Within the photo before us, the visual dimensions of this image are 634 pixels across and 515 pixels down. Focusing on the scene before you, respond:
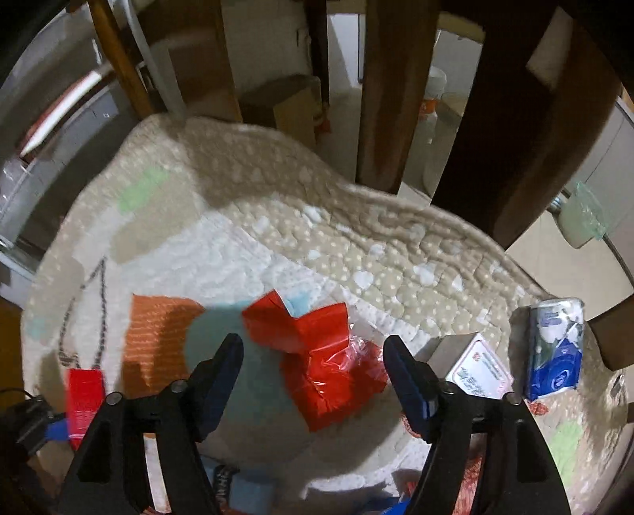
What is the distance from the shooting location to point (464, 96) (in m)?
0.520

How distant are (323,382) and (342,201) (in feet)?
0.381

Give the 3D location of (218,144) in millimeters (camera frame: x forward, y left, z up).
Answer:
(204, 94, 128)

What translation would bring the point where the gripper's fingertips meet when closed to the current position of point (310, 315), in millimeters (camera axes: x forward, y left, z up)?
(9, 2, 12)

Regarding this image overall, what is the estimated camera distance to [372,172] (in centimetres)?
13.4

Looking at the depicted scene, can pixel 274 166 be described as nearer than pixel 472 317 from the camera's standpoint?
No

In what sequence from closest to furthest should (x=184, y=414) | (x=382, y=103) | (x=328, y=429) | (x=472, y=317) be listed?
(x=184, y=414), (x=382, y=103), (x=328, y=429), (x=472, y=317)

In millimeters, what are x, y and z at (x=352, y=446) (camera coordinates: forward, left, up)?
(115, -23, -101)

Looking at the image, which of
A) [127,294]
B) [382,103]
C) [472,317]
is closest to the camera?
[382,103]

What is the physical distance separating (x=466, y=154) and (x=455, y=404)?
6.16 inches

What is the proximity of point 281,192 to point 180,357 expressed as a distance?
150mm

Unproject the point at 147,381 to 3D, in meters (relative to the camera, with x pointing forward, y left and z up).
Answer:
(0.139, 0.125, -0.082)

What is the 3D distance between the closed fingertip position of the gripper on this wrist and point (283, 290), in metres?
0.049

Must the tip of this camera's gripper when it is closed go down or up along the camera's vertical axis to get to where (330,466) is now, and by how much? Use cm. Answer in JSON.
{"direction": "down", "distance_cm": 7.7}

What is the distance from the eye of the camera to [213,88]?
161mm

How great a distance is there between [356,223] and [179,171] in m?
0.222

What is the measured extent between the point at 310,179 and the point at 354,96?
4.183 ft

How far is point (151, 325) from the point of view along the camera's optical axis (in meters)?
0.159

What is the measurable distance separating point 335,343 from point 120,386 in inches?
7.05

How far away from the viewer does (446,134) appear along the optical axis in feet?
1.611

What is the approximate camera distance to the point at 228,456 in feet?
0.373

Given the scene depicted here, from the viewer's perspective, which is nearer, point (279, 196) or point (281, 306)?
point (281, 306)

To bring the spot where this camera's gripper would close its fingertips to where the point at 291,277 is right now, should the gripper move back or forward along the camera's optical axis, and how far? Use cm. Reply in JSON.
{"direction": "forward", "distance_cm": 4.1}

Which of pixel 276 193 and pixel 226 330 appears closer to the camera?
pixel 226 330

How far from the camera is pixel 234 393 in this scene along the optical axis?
0.437 ft

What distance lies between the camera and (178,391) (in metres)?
0.065

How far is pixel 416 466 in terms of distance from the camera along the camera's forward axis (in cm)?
10.5
